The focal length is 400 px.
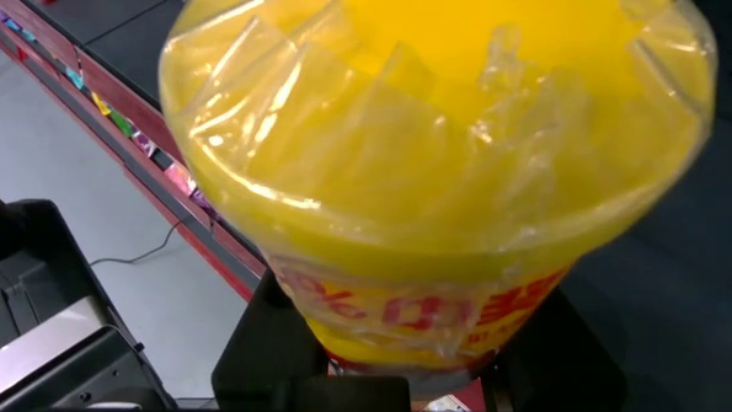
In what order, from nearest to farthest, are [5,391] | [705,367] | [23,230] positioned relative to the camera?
1. [705,367]
2. [5,391]
3. [23,230]

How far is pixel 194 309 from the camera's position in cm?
124.3

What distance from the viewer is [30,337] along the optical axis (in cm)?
42.5

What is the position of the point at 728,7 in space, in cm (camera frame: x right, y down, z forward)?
(26.4, -14.4, 29.7)

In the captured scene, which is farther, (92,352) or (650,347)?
(92,352)

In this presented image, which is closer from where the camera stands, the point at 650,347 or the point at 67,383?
the point at 650,347

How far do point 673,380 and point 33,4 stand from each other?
2.837ft

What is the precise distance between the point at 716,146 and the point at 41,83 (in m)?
2.18

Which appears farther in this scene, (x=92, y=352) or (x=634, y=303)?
(x=92, y=352)

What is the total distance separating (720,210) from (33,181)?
1.88 metres

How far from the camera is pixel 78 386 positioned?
414 millimetres

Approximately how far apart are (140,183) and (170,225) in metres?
0.20

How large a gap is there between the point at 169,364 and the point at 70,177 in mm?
822

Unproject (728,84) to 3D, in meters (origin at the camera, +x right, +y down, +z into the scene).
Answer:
(0.290, -0.098, 0.326)

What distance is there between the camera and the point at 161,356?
117.7 cm

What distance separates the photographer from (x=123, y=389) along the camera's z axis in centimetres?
41.9

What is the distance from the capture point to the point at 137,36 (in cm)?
51.7

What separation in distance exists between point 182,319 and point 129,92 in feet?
3.15

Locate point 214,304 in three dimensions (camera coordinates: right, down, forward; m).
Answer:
(-0.468, 0.304, 1.246)

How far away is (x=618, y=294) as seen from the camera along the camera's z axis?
263 millimetres

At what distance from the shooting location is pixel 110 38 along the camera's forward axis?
520 millimetres

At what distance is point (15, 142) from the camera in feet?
5.06

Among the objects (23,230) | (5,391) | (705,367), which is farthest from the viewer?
(23,230)
